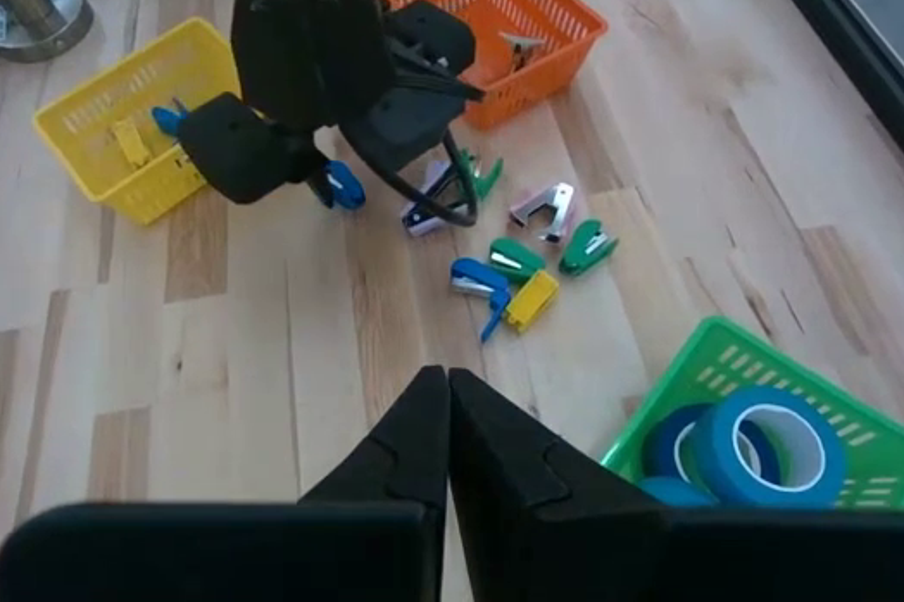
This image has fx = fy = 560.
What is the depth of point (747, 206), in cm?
38.9
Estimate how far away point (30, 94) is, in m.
0.510
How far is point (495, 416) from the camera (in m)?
0.082
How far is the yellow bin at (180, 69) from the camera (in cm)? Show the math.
Real size: about 11.8 cm
Edge pixels: (119, 65), (196, 189)
Size in the image = sqrt((196 - 119)^2 + (189 - 65)^2) = 146 px
Depth = focal length * real size / size in the image = 560 * 11.8 / 146 = 45.3 cm
